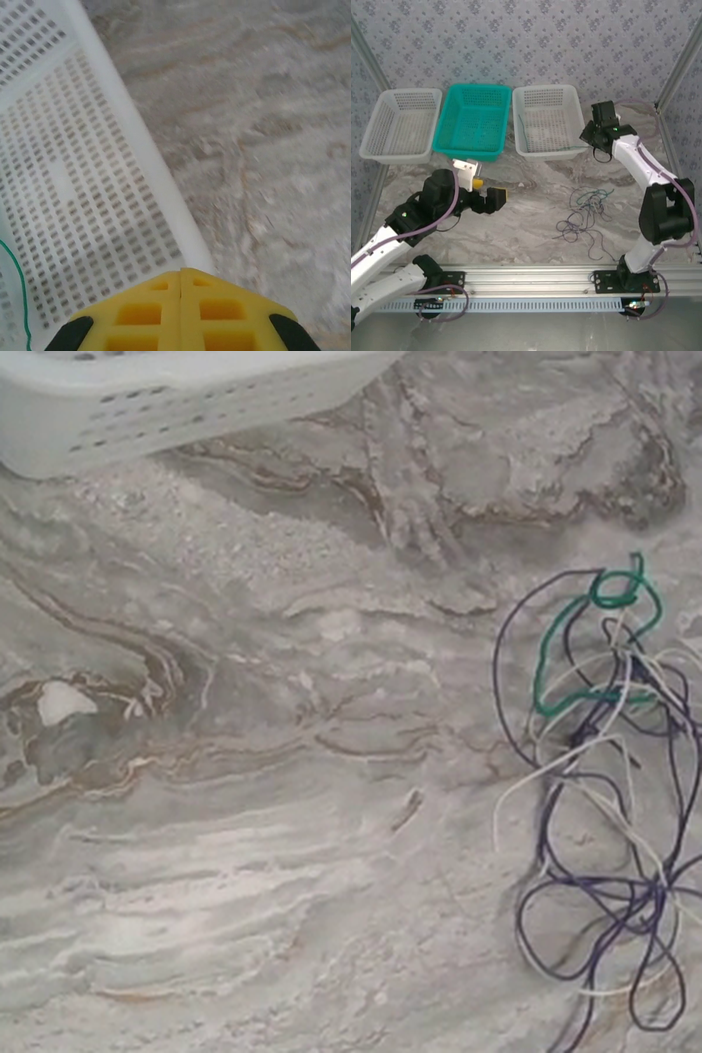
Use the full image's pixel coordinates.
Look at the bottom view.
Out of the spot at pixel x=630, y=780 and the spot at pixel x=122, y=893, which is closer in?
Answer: spot at pixel x=122, y=893
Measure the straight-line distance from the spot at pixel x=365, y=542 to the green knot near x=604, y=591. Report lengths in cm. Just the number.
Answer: 14.7
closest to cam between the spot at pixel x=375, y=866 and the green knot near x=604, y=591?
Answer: spot at pixel x=375, y=866
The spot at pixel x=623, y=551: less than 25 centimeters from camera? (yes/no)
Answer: no
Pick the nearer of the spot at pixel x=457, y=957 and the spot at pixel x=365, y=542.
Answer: spot at pixel x=457, y=957
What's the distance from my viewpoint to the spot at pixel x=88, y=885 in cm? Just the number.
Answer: 32.6
